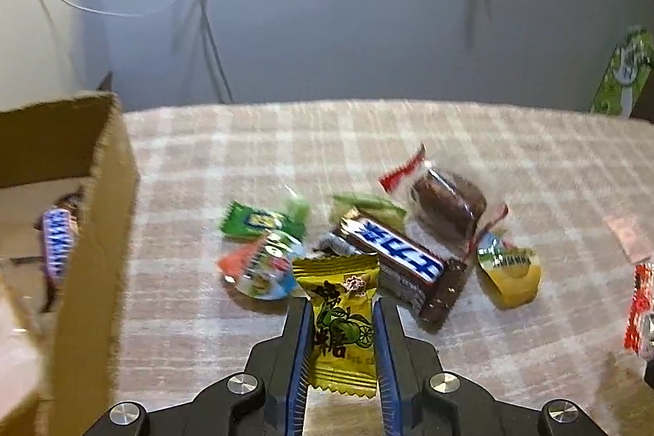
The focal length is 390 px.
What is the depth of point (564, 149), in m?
0.326
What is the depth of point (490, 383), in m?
0.168
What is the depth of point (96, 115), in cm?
21.1
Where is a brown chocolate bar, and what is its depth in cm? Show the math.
Pixel: (415, 275)
Endpoints: (340, 220), (455, 300)
Size in the image = √((455 - 340)² + (300 - 220)²) = 140 px
Physical size ≈ 7.5 cm
Depth = focal length × physical size / size in the image = 390 × 7.5 / 140 = 20.9 cm
